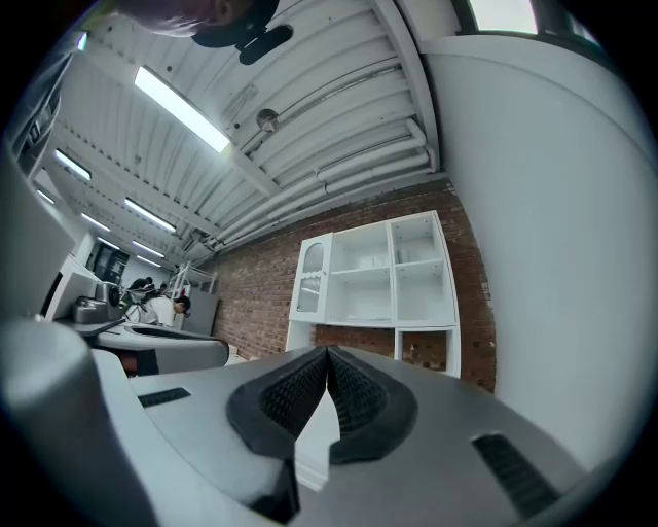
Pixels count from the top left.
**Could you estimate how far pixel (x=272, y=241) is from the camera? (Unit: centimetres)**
About 220.8 centimetres.

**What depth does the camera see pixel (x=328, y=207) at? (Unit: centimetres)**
About 181.2 centimetres.

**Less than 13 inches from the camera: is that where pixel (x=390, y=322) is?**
No.

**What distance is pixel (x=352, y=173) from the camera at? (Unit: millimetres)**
About 1354 millimetres.

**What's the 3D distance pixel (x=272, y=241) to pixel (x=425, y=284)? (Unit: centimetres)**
About 200.5 centimetres.

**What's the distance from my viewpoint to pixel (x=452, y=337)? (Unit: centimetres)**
About 56.9 centimetres.

